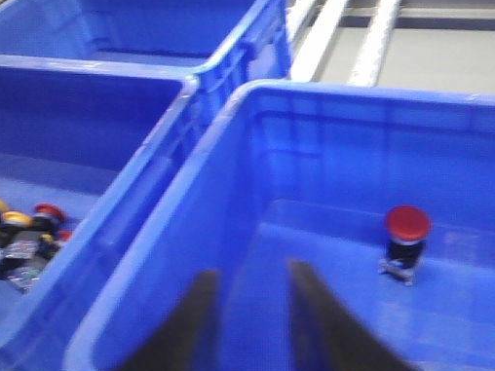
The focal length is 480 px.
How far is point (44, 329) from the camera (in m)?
0.325
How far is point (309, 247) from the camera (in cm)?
51.7
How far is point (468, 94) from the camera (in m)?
0.416
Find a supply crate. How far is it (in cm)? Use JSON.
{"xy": [297, 173], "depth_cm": 53.4}
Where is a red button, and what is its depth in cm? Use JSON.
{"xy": [407, 224], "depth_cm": 42.9}
